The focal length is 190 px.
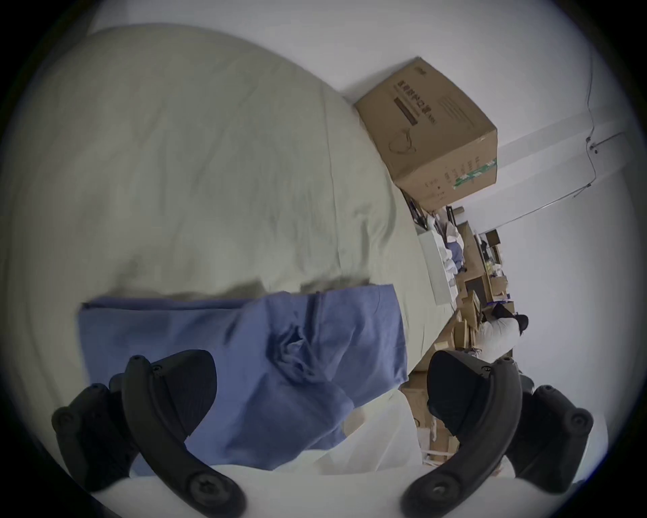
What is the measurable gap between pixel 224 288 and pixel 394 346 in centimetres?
26.1

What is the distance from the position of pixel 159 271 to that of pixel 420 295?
1.927 ft

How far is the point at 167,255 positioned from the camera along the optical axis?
13.8cm

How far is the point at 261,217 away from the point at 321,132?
32.8 centimetres

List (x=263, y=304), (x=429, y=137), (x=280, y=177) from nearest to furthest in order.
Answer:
(x=263, y=304)
(x=280, y=177)
(x=429, y=137)

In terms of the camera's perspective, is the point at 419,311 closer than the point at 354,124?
Yes

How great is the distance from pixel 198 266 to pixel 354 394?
239mm

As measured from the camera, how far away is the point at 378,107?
2.398 ft

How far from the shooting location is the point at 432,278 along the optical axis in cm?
63.2

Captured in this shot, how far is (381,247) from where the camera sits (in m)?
0.42

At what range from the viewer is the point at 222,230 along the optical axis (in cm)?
18.5

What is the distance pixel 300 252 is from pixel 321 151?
0.852ft

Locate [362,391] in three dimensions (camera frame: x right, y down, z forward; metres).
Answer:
(0.052, 0.177, 0.216)

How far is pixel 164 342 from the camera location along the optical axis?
10.9 cm

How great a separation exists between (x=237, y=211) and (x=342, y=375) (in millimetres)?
235

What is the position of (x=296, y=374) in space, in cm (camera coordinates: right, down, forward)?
(-2.8, 11.5, 16.9)

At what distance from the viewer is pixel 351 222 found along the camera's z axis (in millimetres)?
361

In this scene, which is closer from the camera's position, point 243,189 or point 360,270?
point 243,189

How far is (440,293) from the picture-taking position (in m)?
0.61

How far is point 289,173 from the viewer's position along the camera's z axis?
0.28m

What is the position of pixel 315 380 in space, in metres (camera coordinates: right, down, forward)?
(-0.008, 0.122, 0.171)

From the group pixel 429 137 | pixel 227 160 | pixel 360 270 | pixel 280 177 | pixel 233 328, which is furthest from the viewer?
pixel 429 137
